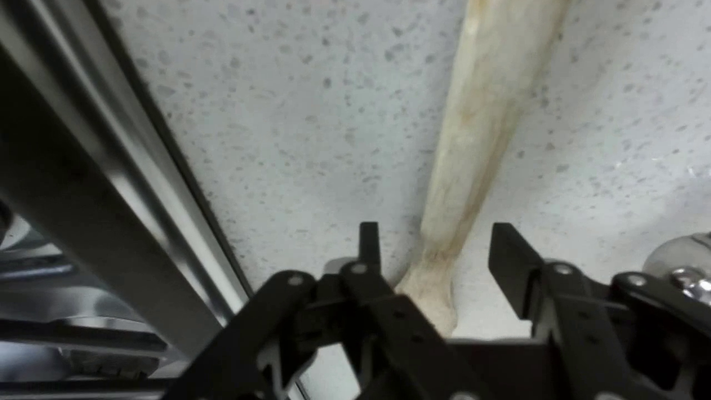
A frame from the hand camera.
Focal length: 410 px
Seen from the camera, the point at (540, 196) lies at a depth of 16.8 cm.
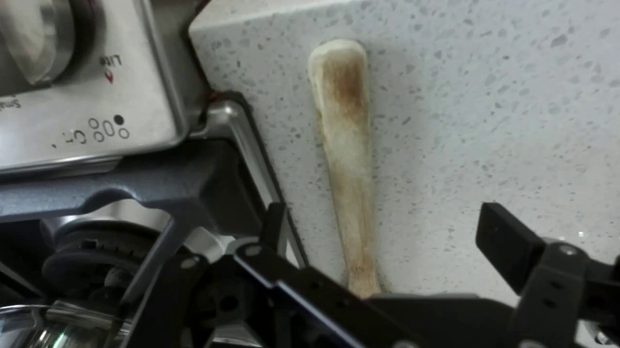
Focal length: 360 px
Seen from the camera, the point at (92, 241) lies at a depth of 25.4 cm.
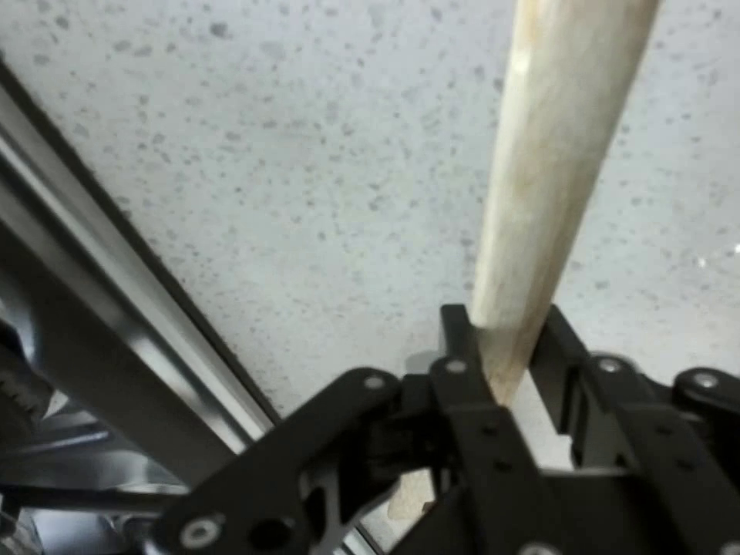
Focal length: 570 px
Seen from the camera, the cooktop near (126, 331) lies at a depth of 17.8 cm.
